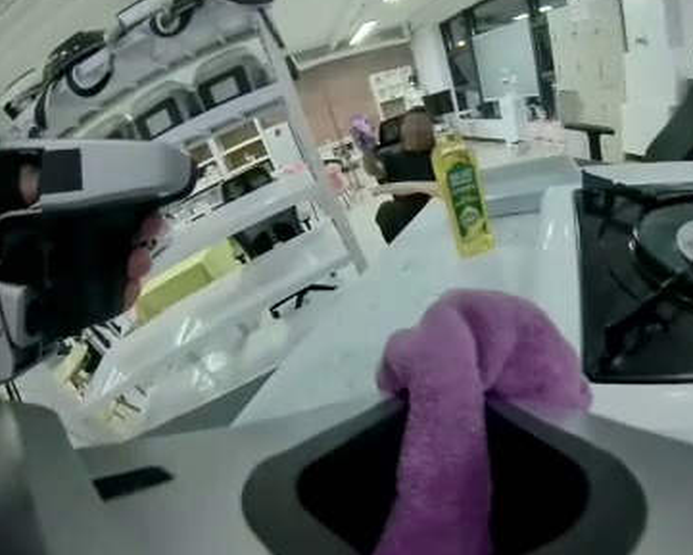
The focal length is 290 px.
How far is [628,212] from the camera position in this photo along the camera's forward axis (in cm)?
15.5

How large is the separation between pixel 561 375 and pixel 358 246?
1312 mm

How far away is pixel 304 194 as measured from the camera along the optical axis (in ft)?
4.08

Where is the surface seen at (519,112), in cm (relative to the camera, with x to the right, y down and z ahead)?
(236.2, -244.4, 328.5)

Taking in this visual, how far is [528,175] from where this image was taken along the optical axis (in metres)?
0.45

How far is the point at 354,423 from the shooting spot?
0.273 ft

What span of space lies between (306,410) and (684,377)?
11.05 inches

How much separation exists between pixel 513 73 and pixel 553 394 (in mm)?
5248

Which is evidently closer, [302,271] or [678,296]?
[678,296]

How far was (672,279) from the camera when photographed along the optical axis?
0.302ft

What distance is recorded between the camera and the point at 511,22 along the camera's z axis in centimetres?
294.4

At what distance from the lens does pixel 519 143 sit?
3439mm

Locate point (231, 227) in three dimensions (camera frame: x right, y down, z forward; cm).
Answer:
(-48.2, -19.7, 123.6)

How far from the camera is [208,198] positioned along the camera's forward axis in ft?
19.46

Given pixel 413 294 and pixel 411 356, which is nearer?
pixel 411 356

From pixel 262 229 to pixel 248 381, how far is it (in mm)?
979

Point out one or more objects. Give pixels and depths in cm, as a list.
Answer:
- purple terry cloth (471,363): 8.8 cm
- oil bottle (463,198): 31.0 cm

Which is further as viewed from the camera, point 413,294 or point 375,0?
point 375,0
